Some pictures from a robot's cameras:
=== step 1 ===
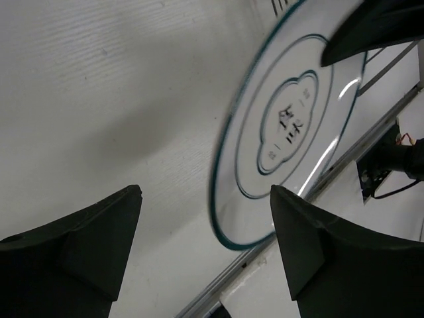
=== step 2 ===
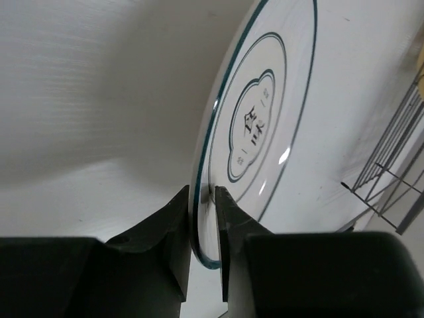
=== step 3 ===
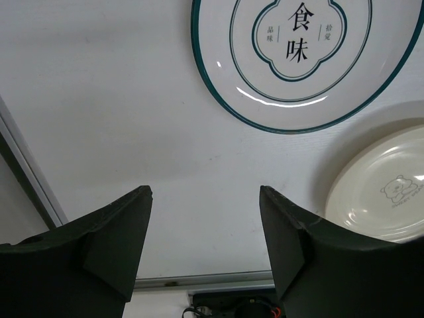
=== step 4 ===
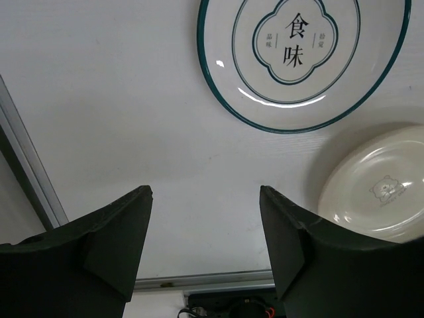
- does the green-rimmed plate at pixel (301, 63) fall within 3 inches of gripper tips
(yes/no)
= No.
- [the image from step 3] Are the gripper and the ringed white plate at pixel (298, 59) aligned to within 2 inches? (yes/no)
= No.
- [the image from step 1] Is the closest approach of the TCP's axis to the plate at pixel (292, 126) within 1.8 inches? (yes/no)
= No.
